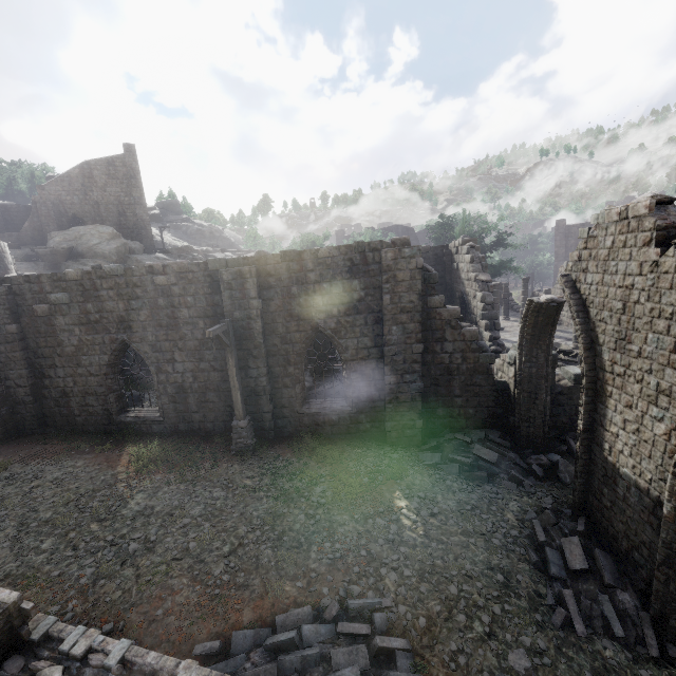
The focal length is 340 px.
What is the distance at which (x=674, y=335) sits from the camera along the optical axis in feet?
18.1

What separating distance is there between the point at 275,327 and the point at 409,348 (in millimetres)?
4844

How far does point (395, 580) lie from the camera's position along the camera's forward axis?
722 centimetres

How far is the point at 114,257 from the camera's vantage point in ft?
118

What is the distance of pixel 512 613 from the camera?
6602 millimetres

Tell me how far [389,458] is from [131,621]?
782 centimetres

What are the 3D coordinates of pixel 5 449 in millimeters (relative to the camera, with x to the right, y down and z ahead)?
(-12393, 4157, 12609)

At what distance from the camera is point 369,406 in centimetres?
1265

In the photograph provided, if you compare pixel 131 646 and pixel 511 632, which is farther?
pixel 511 632

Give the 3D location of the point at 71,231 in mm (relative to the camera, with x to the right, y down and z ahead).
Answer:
(-28875, -11493, 36594)

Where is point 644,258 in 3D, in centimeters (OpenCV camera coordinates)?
(547, -142, 602)

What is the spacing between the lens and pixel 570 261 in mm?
8258

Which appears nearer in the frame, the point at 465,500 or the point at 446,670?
the point at 446,670

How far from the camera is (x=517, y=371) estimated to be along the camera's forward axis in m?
11.3

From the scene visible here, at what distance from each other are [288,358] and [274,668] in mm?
8458

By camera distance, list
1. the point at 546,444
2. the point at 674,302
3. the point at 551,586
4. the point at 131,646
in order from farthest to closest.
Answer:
1. the point at 546,444
2. the point at 551,586
3. the point at 674,302
4. the point at 131,646

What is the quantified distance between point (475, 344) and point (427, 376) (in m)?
2.01

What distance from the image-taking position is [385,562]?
7582 mm

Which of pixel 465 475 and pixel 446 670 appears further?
pixel 465 475

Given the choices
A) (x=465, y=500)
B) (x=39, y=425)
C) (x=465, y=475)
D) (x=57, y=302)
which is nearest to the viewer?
(x=465, y=500)

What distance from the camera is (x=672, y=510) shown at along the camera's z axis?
556cm

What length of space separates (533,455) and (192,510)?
1042 centimetres

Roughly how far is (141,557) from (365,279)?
9.72 m
